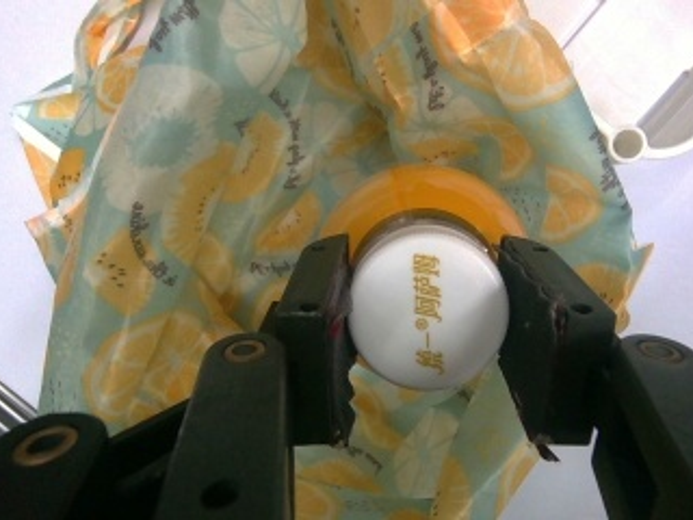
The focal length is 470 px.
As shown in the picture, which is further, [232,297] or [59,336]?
[232,297]

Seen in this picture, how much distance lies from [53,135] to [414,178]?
0.221 metres

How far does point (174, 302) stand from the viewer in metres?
0.174

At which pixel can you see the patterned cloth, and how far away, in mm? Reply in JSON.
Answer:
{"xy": [191, 196], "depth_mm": 157}

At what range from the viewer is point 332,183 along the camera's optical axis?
0.236m

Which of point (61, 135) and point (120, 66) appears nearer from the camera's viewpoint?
point (120, 66)

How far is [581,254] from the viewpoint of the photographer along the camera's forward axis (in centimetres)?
16.0

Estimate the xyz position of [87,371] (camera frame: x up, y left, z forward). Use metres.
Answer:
(-0.038, 0.087, 0.165)

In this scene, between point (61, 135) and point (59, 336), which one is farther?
point (61, 135)

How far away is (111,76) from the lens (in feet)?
0.716

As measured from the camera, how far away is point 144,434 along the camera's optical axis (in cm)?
6.9

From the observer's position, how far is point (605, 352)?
0.235ft

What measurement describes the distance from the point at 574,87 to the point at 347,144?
0.111 meters

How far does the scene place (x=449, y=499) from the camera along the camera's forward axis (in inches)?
5.96

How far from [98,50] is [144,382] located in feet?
0.547

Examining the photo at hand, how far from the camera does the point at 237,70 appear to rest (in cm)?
14.4

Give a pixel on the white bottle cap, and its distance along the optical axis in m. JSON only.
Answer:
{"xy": [432, 315], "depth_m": 0.091}

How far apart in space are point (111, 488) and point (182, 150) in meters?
0.106

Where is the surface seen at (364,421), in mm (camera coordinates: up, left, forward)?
(-83, -10, 241)
